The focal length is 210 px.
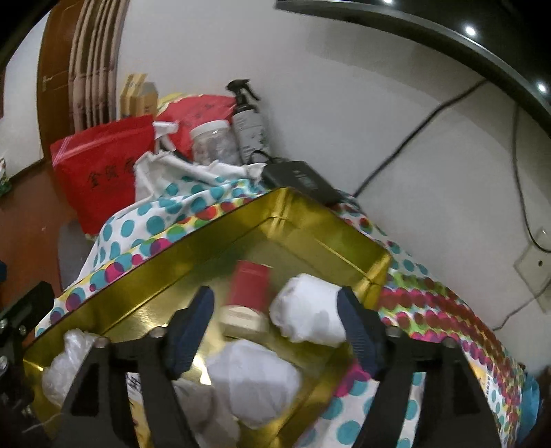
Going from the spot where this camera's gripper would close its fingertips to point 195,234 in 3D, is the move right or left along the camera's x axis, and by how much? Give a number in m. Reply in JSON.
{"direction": "left", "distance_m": 0.068}

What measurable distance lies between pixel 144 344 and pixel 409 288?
0.309 m

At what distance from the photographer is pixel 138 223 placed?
0.223 metres

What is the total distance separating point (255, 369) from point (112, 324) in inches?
5.08

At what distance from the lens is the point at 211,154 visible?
0.317 m

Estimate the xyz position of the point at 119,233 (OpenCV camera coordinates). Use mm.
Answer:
(-199, -1, 218)

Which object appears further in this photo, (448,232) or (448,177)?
(448,232)

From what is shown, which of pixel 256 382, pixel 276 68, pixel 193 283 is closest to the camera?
pixel 256 382

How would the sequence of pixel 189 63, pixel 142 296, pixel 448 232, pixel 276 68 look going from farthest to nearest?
pixel 189 63, pixel 276 68, pixel 448 232, pixel 142 296

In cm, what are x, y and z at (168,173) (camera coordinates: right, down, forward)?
(-16.6, -9.4, 29.2)

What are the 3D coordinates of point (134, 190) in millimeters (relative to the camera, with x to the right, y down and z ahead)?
(-221, -68, 274)

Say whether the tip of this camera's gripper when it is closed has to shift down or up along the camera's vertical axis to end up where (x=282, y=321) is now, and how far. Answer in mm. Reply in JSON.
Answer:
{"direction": "down", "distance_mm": 30}

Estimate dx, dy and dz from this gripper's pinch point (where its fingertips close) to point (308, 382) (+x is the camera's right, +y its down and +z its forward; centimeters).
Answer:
(2.7, 8.7, 1.5)

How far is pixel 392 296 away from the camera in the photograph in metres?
0.235

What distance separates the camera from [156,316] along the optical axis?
0.506ft

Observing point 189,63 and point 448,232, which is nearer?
point 448,232

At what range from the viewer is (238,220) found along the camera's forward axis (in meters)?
0.214

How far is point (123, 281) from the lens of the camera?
12.3 centimetres

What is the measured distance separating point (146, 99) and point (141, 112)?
2.6 cm

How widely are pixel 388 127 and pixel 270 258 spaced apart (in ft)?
0.854

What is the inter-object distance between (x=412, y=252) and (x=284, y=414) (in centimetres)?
31.5

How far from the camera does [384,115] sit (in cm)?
25.5

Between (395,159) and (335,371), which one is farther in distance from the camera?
(395,159)

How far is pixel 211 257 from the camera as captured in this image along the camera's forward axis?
0.697 ft

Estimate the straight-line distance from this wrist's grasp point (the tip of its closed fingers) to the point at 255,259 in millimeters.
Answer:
103

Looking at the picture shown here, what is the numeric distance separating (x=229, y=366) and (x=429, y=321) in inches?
10.31

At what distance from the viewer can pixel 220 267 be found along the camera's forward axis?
0.687 ft
